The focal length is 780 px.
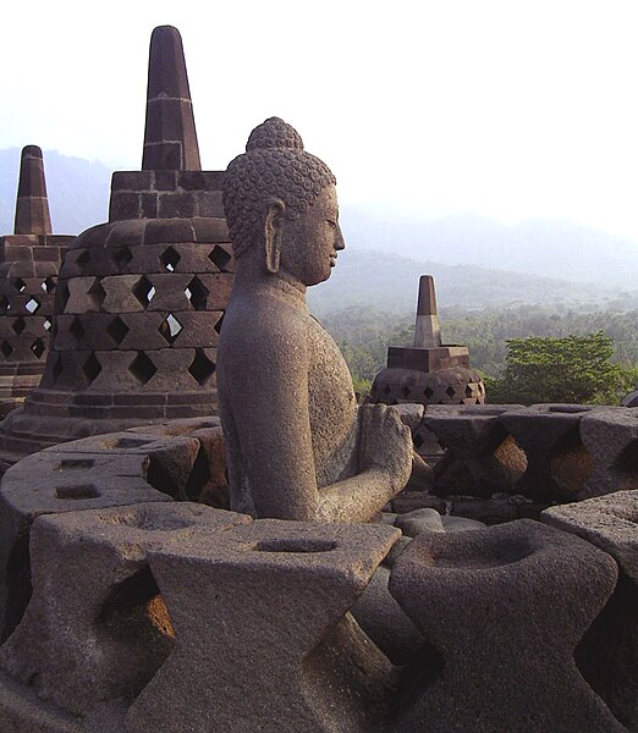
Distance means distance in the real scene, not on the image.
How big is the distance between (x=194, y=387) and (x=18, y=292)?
4.56 m

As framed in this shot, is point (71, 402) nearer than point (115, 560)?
No

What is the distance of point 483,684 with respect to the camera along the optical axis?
151 cm

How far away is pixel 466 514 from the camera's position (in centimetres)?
375

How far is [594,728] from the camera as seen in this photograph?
1.45 m

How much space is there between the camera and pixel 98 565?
5.86 ft

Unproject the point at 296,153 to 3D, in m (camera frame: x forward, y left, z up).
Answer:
(2.42, 0.07, 0.66)

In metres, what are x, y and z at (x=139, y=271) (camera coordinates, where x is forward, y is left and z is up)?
(5.52, 1.27, 0.67)

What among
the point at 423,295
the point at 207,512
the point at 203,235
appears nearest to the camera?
the point at 207,512

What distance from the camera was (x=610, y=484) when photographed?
3.03 m

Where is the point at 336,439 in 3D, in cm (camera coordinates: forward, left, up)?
(252, -6, -24)

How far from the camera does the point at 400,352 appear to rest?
441 inches

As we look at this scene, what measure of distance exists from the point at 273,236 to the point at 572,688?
152 cm

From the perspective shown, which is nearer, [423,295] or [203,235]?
[203,235]

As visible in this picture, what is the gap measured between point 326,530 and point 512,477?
2.16 m

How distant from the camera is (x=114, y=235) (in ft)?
18.5

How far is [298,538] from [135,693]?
0.51 metres

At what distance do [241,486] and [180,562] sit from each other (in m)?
0.75

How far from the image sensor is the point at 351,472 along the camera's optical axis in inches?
103

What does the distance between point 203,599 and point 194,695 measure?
19 cm

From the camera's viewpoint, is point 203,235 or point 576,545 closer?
point 576,545

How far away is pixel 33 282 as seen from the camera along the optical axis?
29.7 feet

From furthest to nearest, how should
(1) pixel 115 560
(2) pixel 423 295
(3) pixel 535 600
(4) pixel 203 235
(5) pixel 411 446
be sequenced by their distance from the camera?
(2) pixel 423 295 → (4) pixel 203 235 → (5) pixel 411 446 → (1) pixel 115 560 → (3) pixel 535 600
